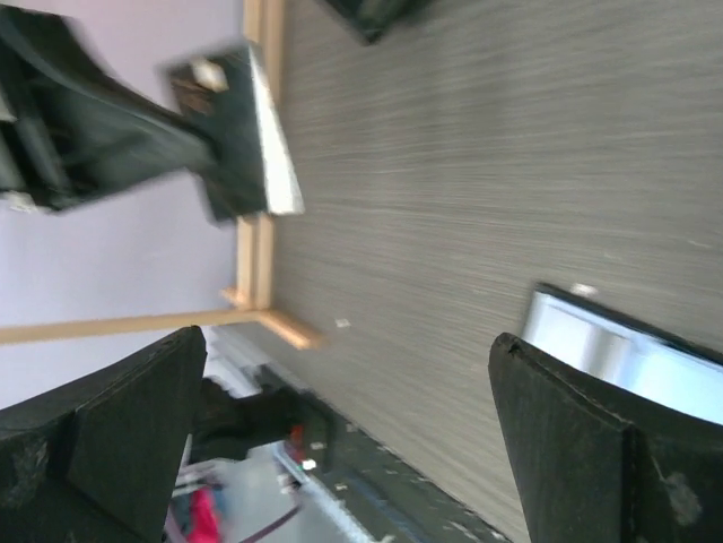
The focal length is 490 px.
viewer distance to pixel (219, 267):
86.3 cm
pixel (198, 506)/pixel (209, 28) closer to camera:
Pixel (209, 28)
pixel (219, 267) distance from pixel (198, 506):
43.6 cm
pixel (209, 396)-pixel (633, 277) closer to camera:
Pixel (633, 277)
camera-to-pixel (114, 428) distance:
9.2 cm
